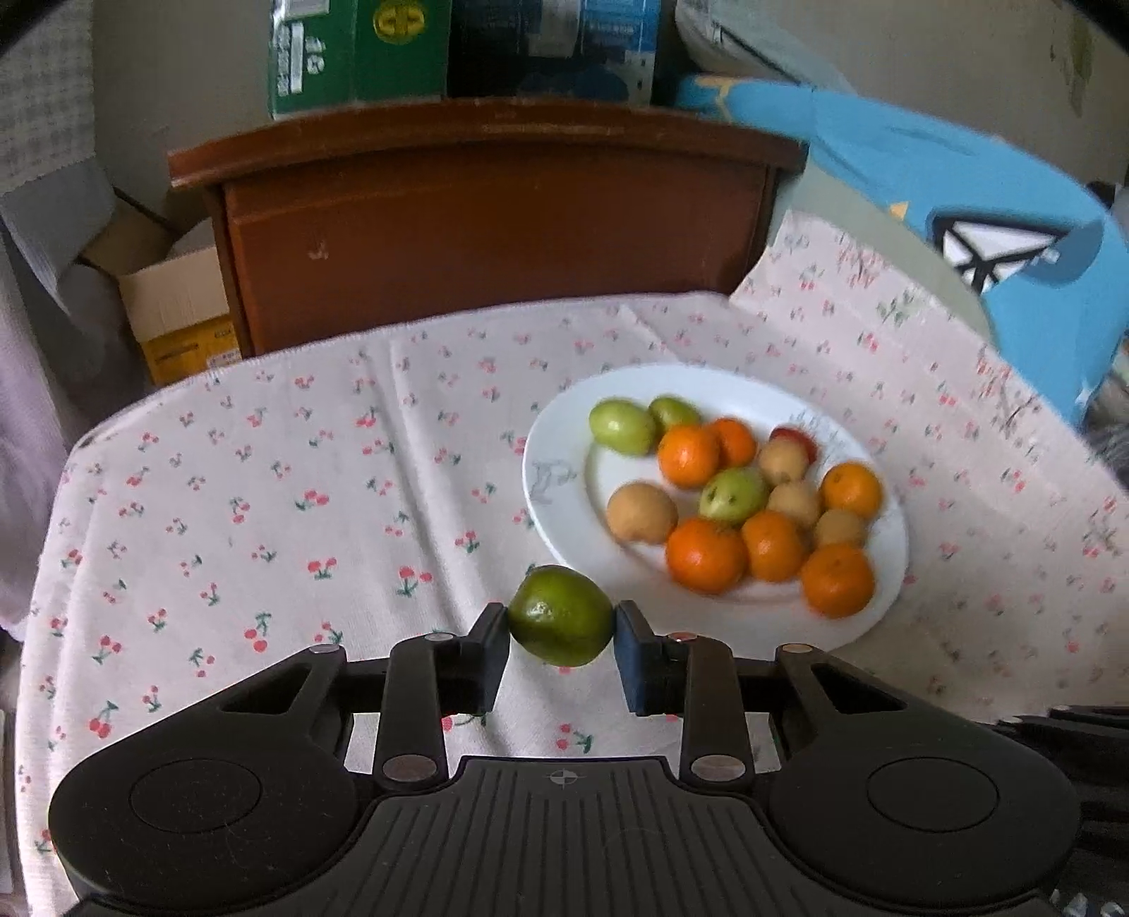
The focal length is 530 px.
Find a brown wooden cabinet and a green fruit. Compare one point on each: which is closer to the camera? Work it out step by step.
Brown wooden cabinet: at (493, 233), depth ≈ 34.3 cm
Green fruit: at (560, 623), depth ≈ 13.7 cm
Compare the depths: 13.7 < 34.3
Closer to the camera: green fruit
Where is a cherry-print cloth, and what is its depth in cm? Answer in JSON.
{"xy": [268, 494], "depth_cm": 23.9}
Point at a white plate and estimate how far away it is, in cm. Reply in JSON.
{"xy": [557, 486], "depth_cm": 24.1}
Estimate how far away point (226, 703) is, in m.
0.070
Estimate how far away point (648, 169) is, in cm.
34.4
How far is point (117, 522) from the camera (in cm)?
21.0
